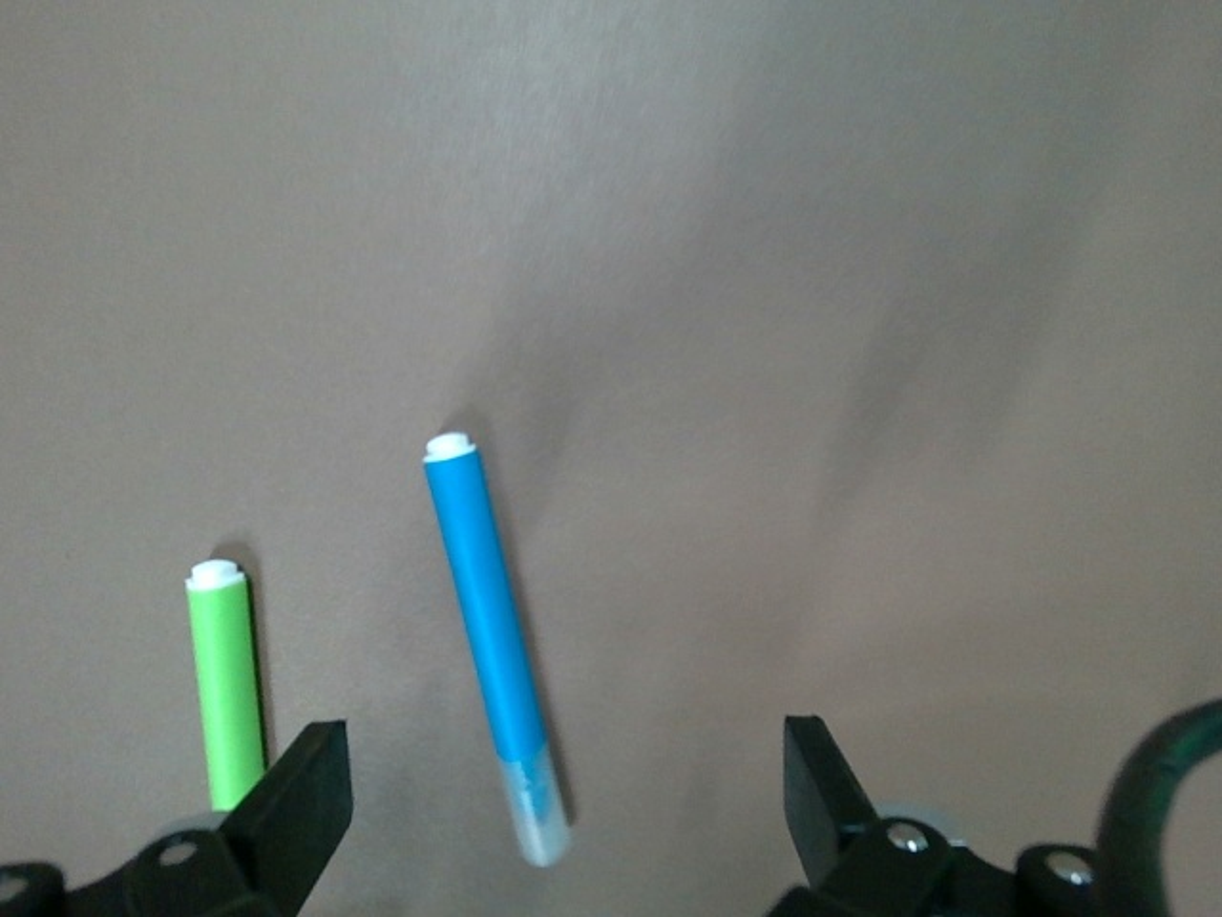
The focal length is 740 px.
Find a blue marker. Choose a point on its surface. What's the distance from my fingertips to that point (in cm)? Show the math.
Where the fingertips would meet: at (567, 730), depth ≈ 16.4 cm
Blue marker: at (451, 457), depth ≈ 20.1 cm
Forward = object depth − fingertip depth = 20.1 − 16.4 = 3.7 cm
Right of the fingertips ≈ -3.4 cm
Down from the fingertips ≈ -6.1 cm
Total distance = √(forward² + right² + down²) = √(3.7² + (-3.4)² + (-6.1)²) = 7.9 cm
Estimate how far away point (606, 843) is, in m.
0.23
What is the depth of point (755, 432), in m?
0.22
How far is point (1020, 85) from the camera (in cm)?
21.5
